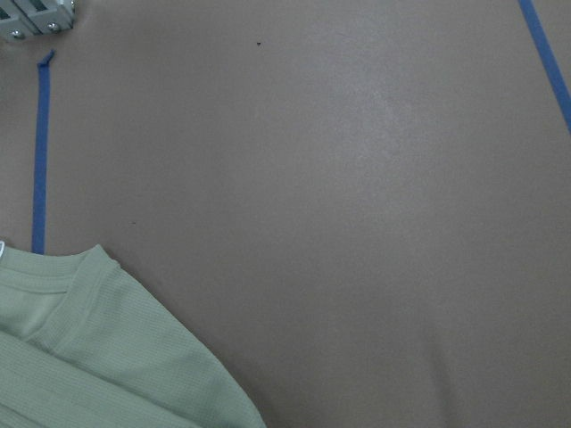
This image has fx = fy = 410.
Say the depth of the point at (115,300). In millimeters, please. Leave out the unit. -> 286
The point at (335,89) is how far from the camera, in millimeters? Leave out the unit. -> 322
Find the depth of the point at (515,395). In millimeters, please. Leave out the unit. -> 246
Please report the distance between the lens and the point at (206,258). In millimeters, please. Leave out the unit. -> 289
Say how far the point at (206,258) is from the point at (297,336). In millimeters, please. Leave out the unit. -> 83
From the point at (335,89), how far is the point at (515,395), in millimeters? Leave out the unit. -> 241
